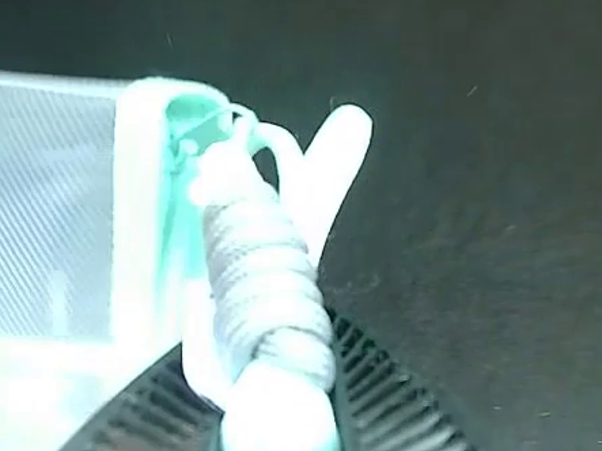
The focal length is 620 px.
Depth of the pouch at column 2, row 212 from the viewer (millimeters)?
The depth is 216 mm.
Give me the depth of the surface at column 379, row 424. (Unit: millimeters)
Estimated at 94 mm.
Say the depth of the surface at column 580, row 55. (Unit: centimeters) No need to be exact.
About 24 cm from the camera.
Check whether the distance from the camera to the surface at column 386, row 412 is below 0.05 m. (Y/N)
N.
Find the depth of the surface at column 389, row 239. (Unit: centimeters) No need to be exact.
It's about 25 cm away.
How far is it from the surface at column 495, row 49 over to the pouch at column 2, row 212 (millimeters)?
~191 mm
